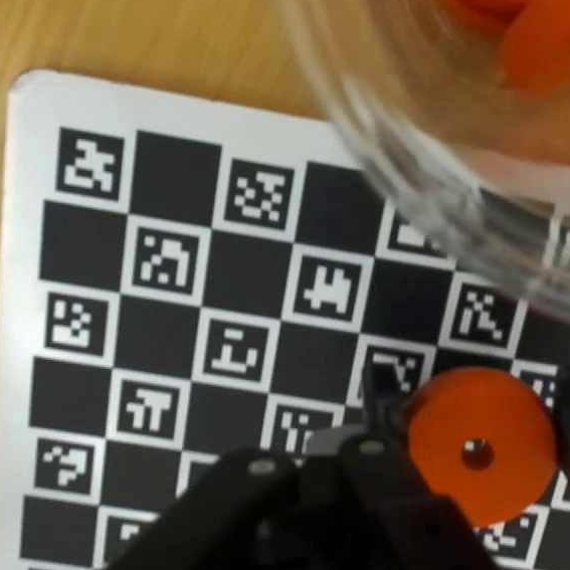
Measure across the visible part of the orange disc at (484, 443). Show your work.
Real size ≈ 3.5 cm
Endpoints: (433, 379), (533, 504)
Size in pixels = √((533 - 433)² + (504 - 379)²) = 160 px
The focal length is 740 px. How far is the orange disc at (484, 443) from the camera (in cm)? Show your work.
Distance = focal length × real size / size in pixels = 740 × 3.5 / 160 = 16.2 cm
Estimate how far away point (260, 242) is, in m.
0.177
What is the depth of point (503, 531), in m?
0.200
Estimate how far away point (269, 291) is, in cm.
18.1
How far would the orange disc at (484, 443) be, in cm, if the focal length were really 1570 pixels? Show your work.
Distance = focal length × real size / size in pixels = 1570 × 3.5 / 160 = 34.3 cm
